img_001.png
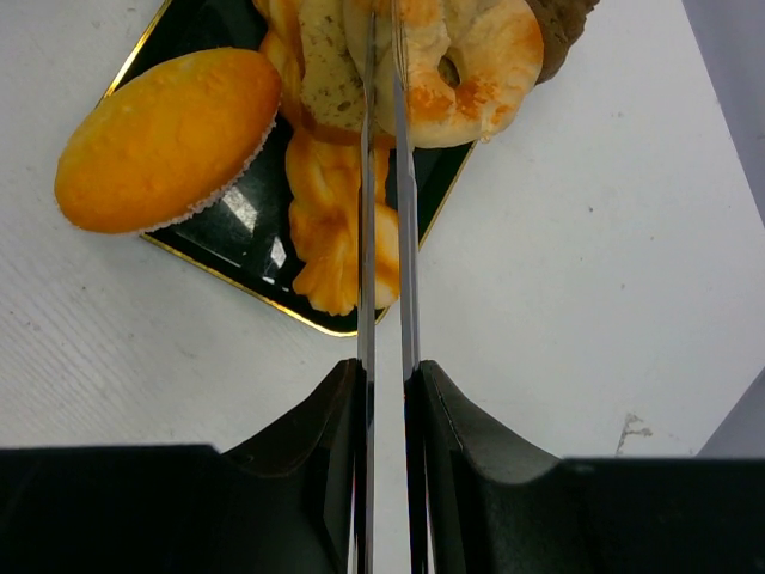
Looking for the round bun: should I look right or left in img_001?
Left.
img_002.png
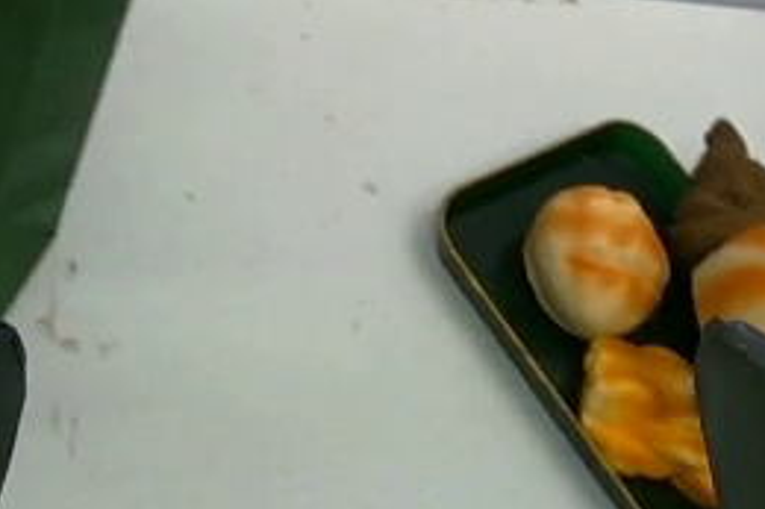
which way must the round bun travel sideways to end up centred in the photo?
Left.
